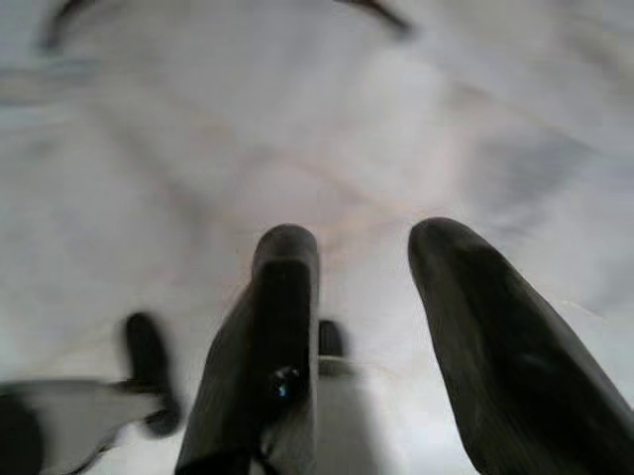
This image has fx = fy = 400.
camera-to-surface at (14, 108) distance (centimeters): 71
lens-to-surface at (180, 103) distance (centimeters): 71
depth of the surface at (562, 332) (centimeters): 6
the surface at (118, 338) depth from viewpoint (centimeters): 59
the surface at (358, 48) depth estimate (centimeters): 71
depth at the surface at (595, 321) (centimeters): 62
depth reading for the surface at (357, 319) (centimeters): 60
